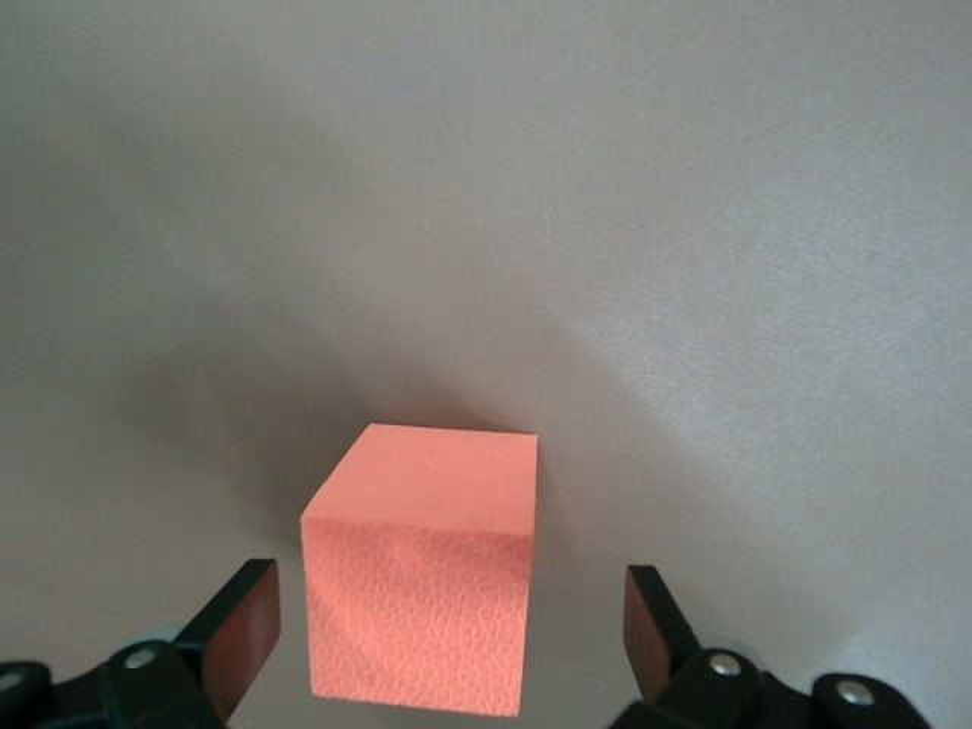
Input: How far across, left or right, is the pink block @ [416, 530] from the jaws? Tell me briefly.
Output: For the pink block @ [416, 530]: 0.8 cm left.
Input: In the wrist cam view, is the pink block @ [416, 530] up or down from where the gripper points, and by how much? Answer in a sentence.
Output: Go 2.3 cm up.
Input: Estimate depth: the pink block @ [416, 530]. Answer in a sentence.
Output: That's 14.8 cm.
